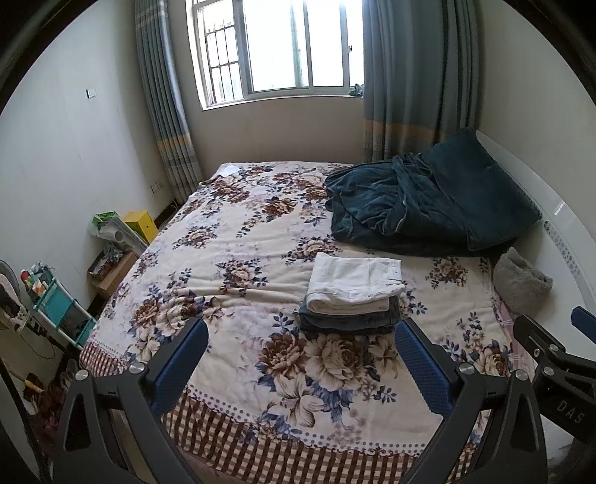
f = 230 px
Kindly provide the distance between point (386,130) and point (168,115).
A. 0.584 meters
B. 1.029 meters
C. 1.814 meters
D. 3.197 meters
C

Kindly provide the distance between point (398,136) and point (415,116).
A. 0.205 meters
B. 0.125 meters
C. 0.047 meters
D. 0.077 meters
A

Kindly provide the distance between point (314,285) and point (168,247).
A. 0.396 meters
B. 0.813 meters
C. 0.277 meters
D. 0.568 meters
B

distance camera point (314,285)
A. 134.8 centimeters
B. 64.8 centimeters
B

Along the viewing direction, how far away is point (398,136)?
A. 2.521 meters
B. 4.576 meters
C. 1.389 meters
C

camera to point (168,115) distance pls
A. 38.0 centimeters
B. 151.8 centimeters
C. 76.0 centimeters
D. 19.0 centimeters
B

